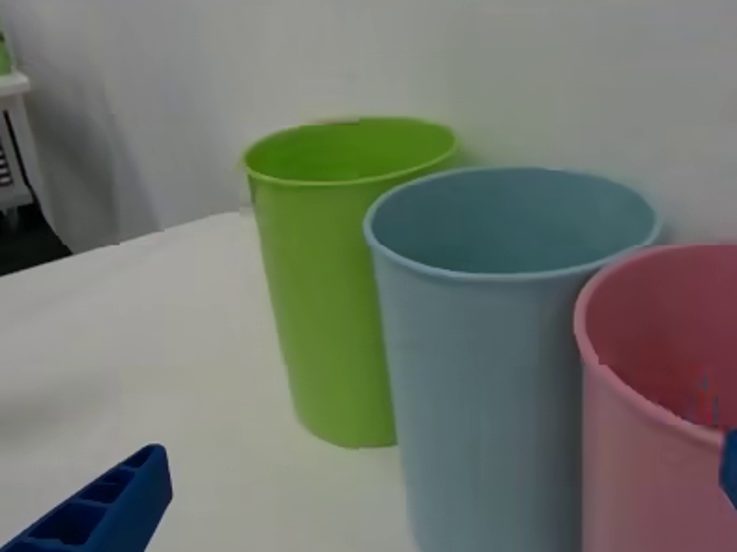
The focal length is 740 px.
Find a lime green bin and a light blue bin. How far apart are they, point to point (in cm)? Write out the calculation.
Lime green bin: pixel (309, 201), depth: about 48.5 cm
Light blue bin: pixel (476, 296), depth: about 35.1 cm
Difference in the image plane: about 11.7 cm
Depth difference = 48.5 - 35.1 = 13.4 cm
Straight-line distance = sqrt(difference in the image plane^2 + depth difference^2) = sqrt(11.7^2 + 13.4^2) = 17.8 cm
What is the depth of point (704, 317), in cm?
37.3
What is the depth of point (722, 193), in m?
0.414
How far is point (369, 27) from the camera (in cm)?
65.8
